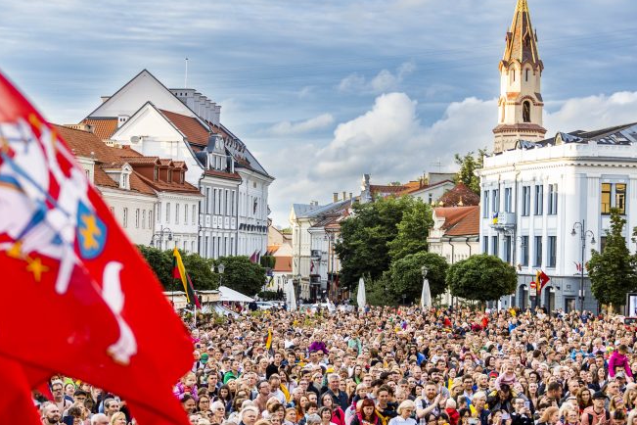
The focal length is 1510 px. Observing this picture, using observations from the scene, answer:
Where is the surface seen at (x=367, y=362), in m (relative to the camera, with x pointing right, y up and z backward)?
(0.81, -2.50, -25.16)

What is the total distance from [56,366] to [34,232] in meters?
0.53

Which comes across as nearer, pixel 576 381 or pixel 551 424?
pixel 551 424

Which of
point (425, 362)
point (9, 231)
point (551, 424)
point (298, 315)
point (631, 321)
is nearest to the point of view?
point (9, 231)

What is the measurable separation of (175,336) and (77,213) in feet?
2.60

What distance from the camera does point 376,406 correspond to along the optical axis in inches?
682

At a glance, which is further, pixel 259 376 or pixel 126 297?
pixel 259 376

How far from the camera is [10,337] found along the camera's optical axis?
5.77m

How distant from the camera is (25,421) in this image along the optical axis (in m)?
6.37

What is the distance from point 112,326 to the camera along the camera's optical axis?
6.01m

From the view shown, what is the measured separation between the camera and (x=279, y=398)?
707 inches

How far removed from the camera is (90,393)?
18.3 m

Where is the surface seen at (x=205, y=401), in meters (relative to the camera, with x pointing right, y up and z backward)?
(-1.21, -2.03, -16.27)

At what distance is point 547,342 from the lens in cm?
3261

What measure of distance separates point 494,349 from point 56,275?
2493cm

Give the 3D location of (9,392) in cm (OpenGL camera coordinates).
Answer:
(-130, -75, -630)

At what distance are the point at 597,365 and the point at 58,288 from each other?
1926cm

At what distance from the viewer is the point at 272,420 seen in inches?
581

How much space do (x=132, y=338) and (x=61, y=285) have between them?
389 mm

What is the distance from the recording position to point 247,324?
4310cm

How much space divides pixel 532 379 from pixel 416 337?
47.2 ft

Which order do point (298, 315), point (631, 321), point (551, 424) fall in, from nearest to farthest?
point (551, 424), point (631, 321), point (298, 315)

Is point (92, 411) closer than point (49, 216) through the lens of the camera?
No
